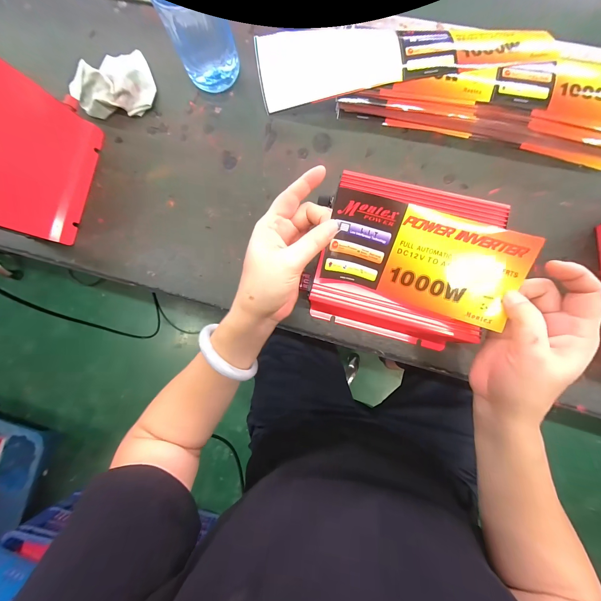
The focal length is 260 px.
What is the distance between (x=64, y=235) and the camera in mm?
346

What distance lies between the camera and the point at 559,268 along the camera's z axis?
205 millimetres

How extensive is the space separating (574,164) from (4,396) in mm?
1741

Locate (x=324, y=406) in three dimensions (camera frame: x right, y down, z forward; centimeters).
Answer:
(4.3, 18.8, 46.2)

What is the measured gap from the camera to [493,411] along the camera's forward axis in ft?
0.744

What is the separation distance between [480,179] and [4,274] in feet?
5.032

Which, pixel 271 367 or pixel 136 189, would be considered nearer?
pixel 136 189

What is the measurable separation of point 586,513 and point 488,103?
134.9 cm

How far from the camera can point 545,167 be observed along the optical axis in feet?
1.035

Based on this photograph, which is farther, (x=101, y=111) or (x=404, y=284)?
(x=101, y=111)

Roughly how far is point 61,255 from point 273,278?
1.087ft

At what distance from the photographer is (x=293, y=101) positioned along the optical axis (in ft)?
1.123

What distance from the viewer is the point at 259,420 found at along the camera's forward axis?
462 millimetres

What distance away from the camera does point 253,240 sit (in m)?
0.238

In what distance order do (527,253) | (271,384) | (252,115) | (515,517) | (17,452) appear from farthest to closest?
(17,452)
(271,384)
(252,115)
(515,517)
(527,253)

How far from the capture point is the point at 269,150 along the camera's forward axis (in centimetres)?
34.9

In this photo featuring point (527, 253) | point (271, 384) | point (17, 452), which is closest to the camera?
point (527, 253)

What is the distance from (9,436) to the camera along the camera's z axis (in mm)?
882

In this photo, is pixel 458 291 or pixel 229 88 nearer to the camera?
pixel 458 291

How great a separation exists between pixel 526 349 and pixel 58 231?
20.53 inches

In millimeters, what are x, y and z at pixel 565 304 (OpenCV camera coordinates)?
(217, 3, 213)

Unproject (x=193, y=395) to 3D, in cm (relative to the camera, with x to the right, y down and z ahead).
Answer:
(-12.0, 10.7, 29.4)

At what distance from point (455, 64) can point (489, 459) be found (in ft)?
1.375
